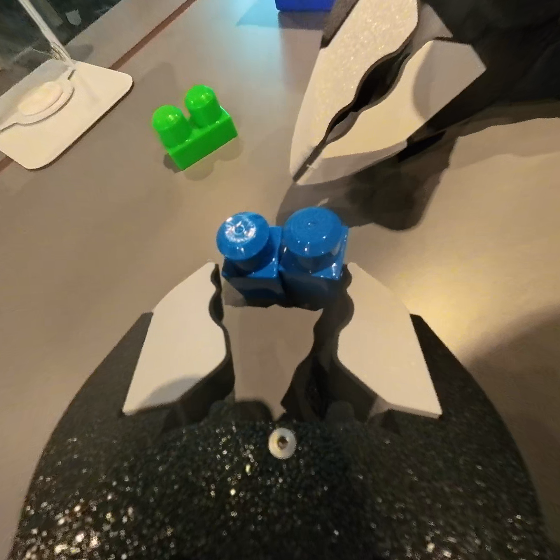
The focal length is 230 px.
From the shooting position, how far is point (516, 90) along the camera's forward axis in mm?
171

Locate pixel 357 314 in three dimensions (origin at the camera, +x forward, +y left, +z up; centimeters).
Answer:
(9.0, -3.0, -1.3)

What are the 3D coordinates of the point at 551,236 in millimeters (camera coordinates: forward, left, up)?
(138, -160, 25)

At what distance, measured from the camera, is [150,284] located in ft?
0.591

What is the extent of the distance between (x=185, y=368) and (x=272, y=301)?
3.59 inches

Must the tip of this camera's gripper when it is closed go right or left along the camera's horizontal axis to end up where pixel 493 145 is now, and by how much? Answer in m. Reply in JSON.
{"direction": "right", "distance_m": 0.152}

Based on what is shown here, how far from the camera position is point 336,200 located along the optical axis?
0.177 meters

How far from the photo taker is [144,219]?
207 mm

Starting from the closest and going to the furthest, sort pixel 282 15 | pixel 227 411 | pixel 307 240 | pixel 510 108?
pixel 227 411
pixel 307 240
pixel 510 108
pixel 282 15

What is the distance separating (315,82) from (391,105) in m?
0.037

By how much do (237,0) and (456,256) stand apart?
45.4cm

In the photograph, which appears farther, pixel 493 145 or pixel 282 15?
pixel 282 15

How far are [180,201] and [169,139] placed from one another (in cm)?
5.1

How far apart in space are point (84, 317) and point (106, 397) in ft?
0.517

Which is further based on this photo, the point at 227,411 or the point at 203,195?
the point at 203,195

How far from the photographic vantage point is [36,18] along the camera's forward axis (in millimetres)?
290

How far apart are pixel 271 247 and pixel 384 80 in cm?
11.1

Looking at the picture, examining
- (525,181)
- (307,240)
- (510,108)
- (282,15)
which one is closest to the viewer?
(307,240)

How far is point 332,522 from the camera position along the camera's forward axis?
4.0cm

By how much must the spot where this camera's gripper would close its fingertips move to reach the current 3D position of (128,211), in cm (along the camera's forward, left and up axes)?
(7.0, 13.9, 5.4)

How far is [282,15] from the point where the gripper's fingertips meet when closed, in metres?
0.352

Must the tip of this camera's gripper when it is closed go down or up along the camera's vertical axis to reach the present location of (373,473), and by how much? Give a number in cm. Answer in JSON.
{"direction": "down", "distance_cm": 4.6}

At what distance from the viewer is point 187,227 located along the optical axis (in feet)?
0.637

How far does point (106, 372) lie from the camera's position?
68 mm

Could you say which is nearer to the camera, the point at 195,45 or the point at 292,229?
the point at 292,229

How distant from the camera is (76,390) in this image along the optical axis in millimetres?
159

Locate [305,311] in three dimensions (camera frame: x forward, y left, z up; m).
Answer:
(0.150, -0.016, -0.020)
